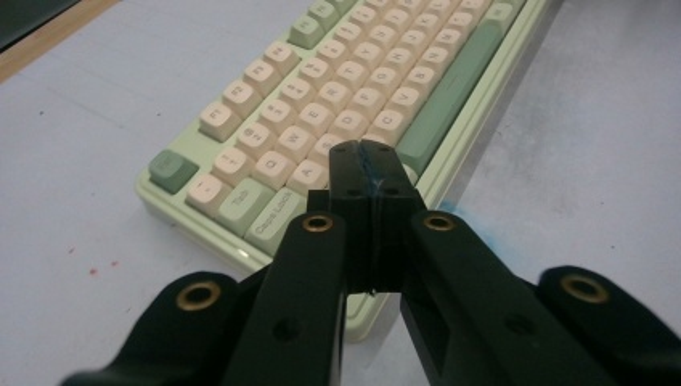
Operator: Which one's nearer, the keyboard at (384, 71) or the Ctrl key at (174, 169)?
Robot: The Ctrl key
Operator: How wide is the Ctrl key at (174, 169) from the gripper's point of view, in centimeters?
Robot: Approximately 2 cm
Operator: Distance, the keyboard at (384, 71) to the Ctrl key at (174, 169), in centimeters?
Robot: Approximately 13 cm
